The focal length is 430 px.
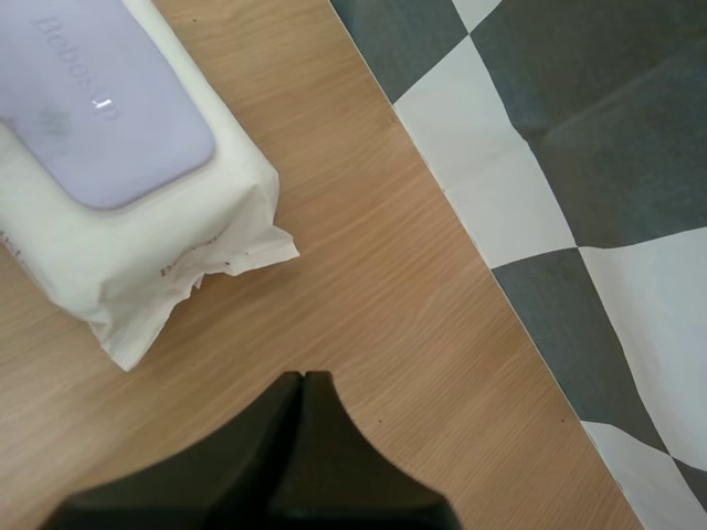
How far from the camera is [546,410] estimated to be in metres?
0.356

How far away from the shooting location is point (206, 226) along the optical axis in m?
0.207

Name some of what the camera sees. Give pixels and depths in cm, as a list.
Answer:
- pack [145,232]: 18.8 cm

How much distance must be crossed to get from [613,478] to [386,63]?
0.402 metres

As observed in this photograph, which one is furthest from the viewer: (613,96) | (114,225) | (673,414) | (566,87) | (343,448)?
(673,414)

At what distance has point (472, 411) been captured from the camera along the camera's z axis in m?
0.327

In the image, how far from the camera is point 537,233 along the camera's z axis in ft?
0.990

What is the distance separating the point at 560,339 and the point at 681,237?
144 millimetres

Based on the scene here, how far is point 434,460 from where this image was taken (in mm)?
309

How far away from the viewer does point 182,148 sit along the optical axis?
19.7 cm

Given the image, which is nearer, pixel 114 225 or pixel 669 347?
pixel 114 225

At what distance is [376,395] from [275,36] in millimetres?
266

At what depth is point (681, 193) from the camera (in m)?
0.197

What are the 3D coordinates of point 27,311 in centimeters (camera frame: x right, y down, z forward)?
(-17.7, 2.3, 22.8)

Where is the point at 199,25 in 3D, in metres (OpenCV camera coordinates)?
(-0.106, -0.164, 0.286)

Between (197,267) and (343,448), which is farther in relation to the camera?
(197,267)

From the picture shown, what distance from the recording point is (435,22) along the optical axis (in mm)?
280

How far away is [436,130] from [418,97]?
0.092ft
